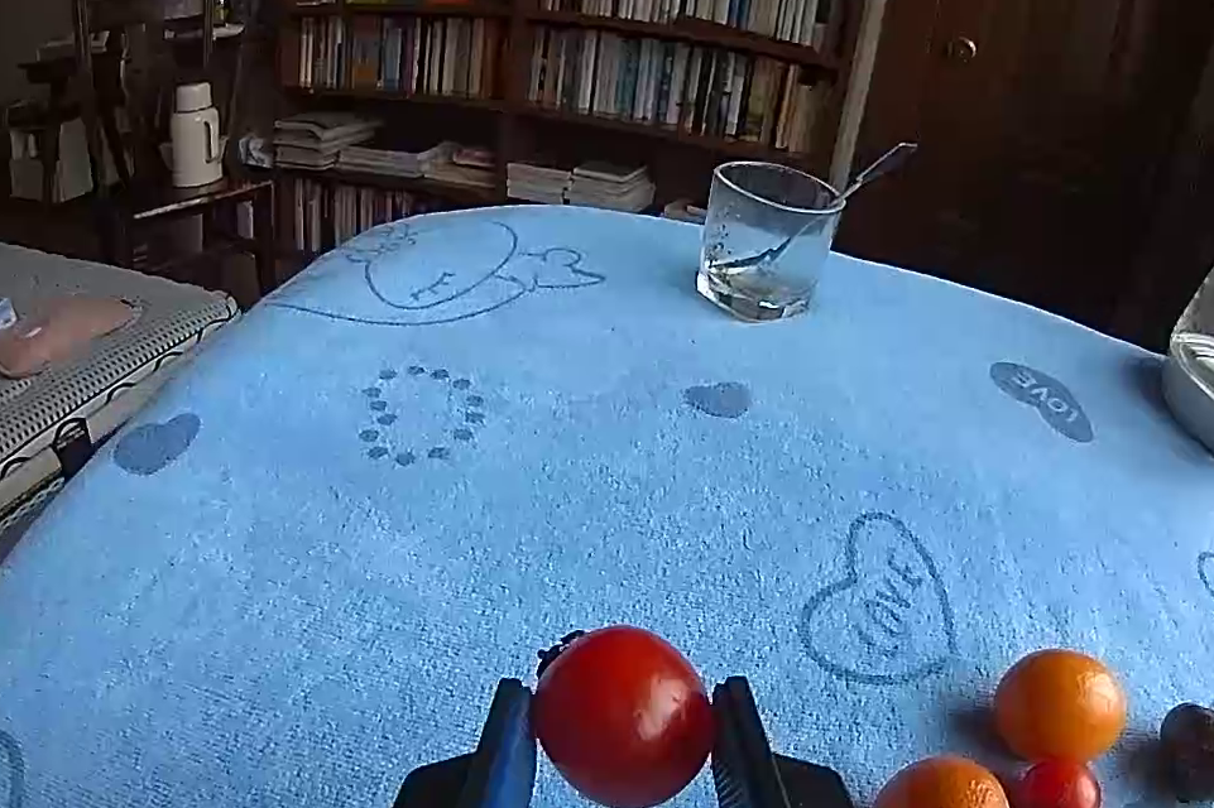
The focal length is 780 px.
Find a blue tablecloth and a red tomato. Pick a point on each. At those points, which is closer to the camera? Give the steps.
Blue tablecloth: pixel (329, 554), depth ≈ 23.7 cm
Red tomato: pixel (625, 715), depth ≈ 11.2 cm
Compare the depths: 11.2 < 23.7
Answer: red tomato
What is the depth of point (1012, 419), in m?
0.382
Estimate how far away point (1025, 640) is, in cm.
25.8
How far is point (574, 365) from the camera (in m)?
0.351
